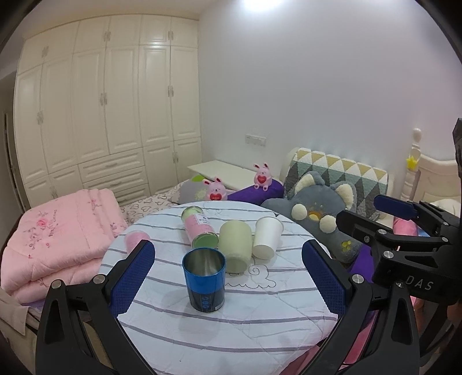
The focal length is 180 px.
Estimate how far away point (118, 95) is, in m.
1.45
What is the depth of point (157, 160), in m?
2.00
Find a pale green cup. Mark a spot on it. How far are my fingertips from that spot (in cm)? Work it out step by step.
Where the fingertips would meet: pixel (226, 236), depth ≈ 13.1 cm
Pale green cup: pixel (234, 245), depth ≈ 34.7 cm
Ahead = object depth - fingertip depth = 34.7 - 13.1 = 21.6 cm
Right of the fingertips ≈ 1.6 cm
Down from the fingertips ≈ 7.6 cm
Straight-line distance = √(ahead² + right² + down²) = √(21.6² + 1.6² + 7.6²) = 23.0 cm
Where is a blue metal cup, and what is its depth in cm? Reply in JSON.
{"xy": [204, 281], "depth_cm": 22.5}
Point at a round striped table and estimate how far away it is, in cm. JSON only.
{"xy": [260, 317], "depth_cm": 24.4}
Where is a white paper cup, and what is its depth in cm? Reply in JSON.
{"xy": [266, 236], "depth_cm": 38.0}
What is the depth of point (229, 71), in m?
1.54
